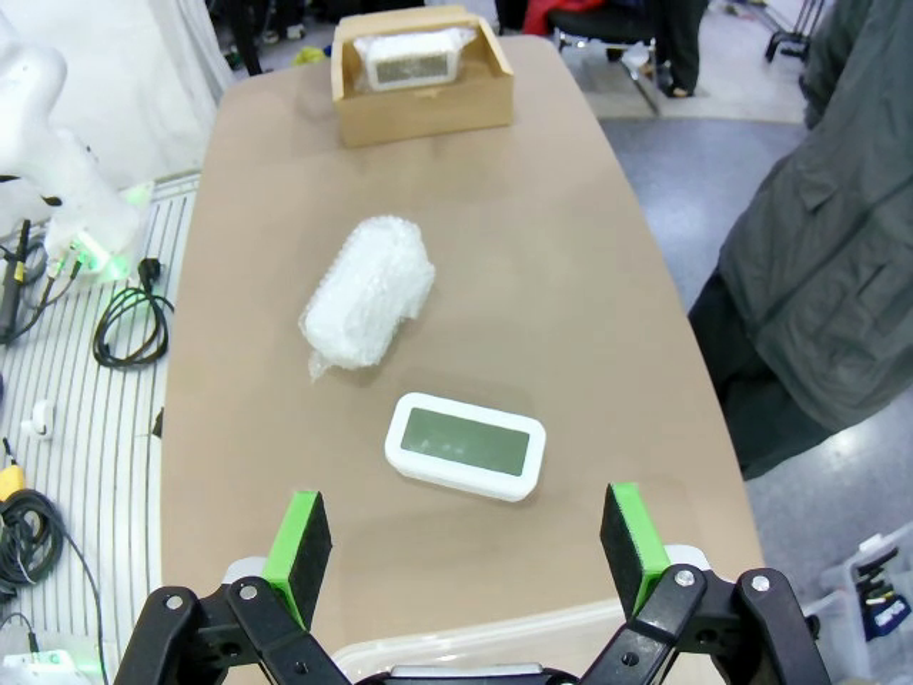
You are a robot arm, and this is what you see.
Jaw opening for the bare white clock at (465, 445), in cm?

7.5 centimeters

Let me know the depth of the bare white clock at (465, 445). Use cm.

44.4 centimeters

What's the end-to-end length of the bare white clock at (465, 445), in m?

0.136 meters

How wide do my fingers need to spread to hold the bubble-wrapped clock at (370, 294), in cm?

8.8 centimeters

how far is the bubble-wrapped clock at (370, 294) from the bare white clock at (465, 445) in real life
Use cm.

16.6 centimeters

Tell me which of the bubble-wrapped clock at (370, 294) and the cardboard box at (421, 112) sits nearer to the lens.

The bubble-wrapped clock

